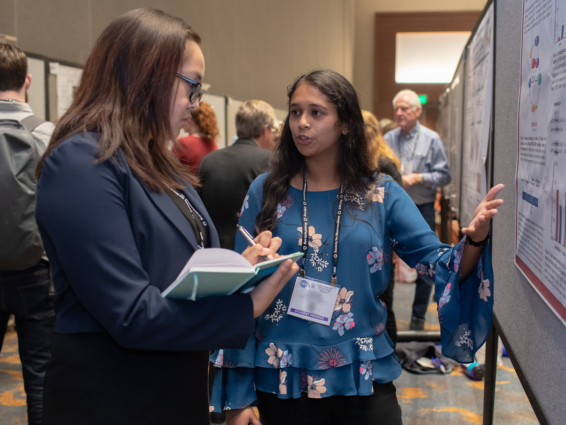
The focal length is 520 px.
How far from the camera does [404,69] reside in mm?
12120

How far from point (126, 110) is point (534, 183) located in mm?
825

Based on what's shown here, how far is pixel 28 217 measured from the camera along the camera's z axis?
6.73ft

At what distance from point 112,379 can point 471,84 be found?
2.12m

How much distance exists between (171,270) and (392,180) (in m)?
0.80

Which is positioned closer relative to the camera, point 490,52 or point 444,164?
point 490,52

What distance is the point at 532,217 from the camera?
3.50 ft

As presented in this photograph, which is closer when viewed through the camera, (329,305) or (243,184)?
(329,305)

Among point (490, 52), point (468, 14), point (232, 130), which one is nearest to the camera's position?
point (490, 52)

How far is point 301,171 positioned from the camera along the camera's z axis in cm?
157

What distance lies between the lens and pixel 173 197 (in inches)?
42.1

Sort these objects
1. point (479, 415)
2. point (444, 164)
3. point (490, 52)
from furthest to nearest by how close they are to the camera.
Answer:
point (444, 164) > point (479, 415) > point (490, 52)

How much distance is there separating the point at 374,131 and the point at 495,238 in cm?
178

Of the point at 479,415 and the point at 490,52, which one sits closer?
the point at 490,52

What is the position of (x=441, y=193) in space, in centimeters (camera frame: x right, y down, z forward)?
(185, -23, 602)

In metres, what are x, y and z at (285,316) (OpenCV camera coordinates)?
(0.01, 0.27, 1.38)

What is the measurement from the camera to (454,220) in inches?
157

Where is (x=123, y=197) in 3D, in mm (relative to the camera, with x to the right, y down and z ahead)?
(-282, -26, 950)

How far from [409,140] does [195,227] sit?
3.55 meters

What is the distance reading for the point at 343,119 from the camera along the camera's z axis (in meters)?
1.54

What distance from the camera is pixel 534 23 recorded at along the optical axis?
1.06 m

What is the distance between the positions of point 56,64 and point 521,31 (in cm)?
345

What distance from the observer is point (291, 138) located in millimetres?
1615
